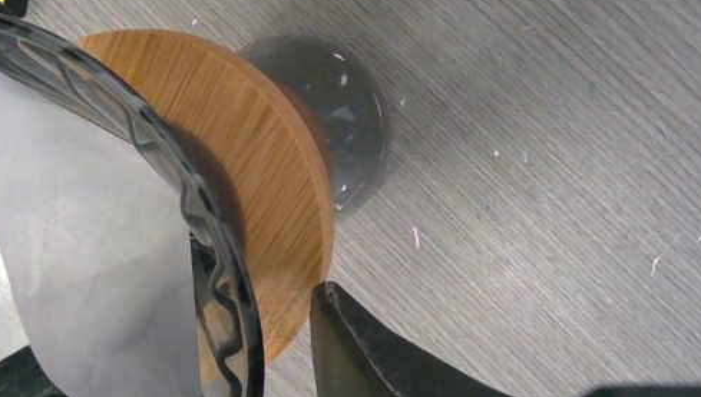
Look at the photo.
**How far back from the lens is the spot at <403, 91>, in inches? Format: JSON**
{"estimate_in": 10.9}

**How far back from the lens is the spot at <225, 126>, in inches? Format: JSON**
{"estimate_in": 5.8}

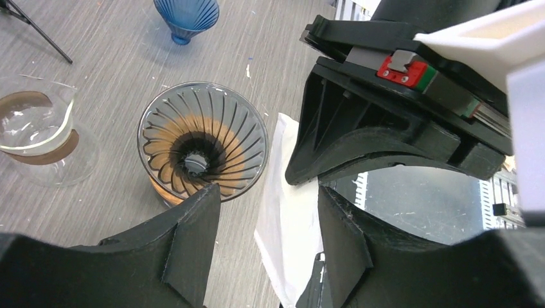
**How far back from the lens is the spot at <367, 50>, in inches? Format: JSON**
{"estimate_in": 4.4}

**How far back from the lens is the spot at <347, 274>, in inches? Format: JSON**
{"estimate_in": 3.5}

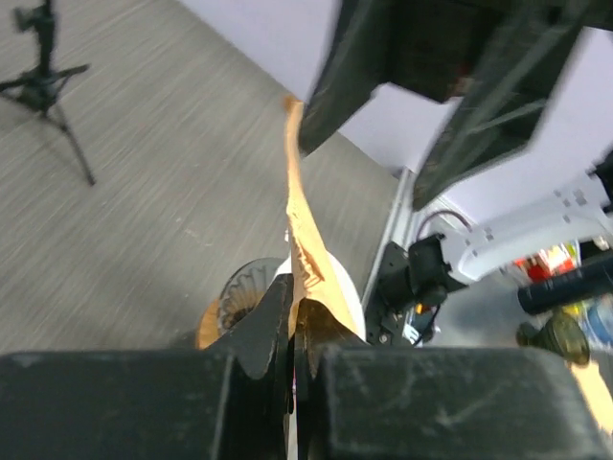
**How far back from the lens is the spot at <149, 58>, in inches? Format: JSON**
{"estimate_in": 25.2}

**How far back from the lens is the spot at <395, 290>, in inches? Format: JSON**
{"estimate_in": 25.5}

